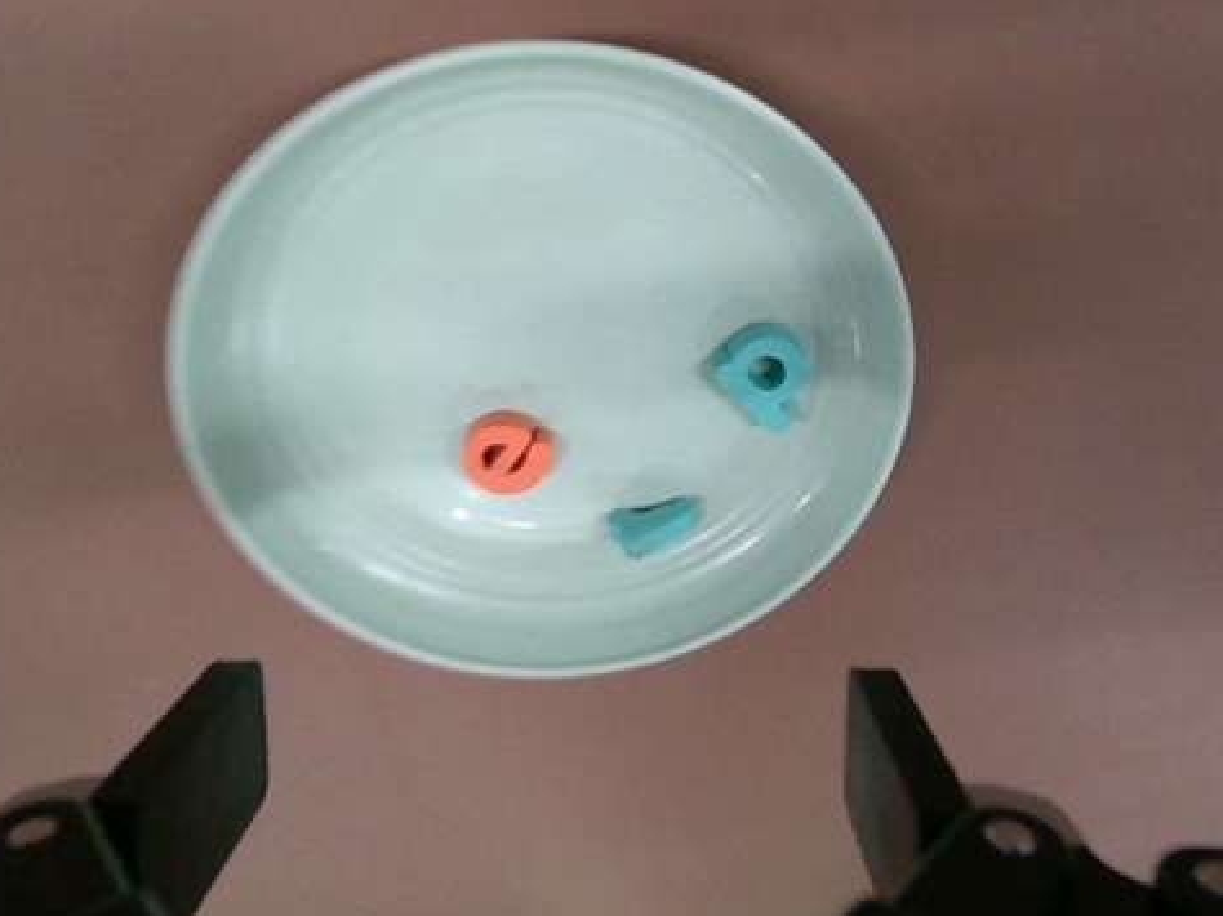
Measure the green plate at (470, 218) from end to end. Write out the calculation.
Actual span ~ 19.7 cm
Endpoints: (166, 361), (914, 361)
Apparent span = 914 - 166 = 748 px
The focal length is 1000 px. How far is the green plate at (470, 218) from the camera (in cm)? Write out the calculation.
Depth = focal length * actual span / apparent span = 1000 * 19.7 / 748 = 26.3 cm
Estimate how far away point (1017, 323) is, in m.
0.298
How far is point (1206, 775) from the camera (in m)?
0.401
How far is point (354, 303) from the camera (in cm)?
27.5
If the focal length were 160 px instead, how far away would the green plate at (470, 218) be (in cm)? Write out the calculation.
Depth = focal length * actual span / apparent span = 160 * 19.7 / 748 = 4.2 cm
